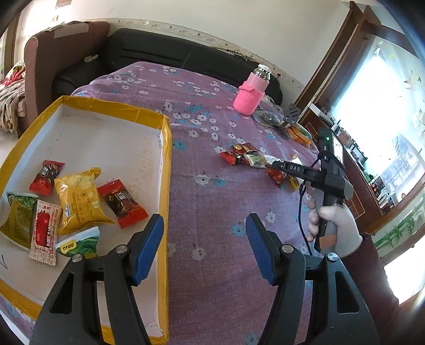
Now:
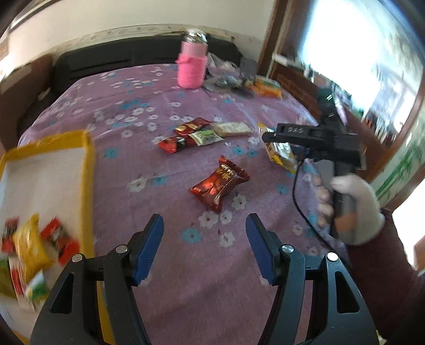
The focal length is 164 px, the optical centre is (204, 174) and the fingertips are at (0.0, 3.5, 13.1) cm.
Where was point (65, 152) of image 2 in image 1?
[136, 125]
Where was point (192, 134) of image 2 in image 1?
[246, 155]
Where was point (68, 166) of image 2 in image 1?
[137, 139]
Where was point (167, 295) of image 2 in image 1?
[215, 272]
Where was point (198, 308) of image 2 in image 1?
[235, 288]
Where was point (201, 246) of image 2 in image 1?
[243, 240]
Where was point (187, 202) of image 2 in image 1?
[238, 205]
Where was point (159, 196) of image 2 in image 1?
[218, 195]
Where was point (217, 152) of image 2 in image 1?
[260, 176]
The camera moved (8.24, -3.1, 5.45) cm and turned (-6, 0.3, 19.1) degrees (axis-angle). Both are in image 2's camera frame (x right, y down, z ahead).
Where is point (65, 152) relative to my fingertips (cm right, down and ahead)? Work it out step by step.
Match in image 1: (136, 125)
Lens distortion: too large to triangulate
Depth by eye ≈ 19.6 cm
Right of the camera ≈ -23.0 cm
Down from the camera ≈ -3.7 cm
Offset = (right, down, depth) - fingertips = (-23.0, -3.7, 19.6) - (0.0, 3.5, 13.1) = (-23.0, -7.2, 6.5) cm
Between the fingers? no
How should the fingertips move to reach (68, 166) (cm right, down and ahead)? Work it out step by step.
Match in image 1: (137, 139)
Lens distortion: too large to triangulate
Depth by eye ≈ 18.8 cm
Right of the camera ≈ -21.2 cm
Down from the camera ≈ -1.3 cm
Offset = (right, down, depth) - fingertips = (-21.2, -1.3, 18.8) - (0.0, 3.5, 13.1) = (-21.2, -4.8, 5.7) cm
Between the fingers? no
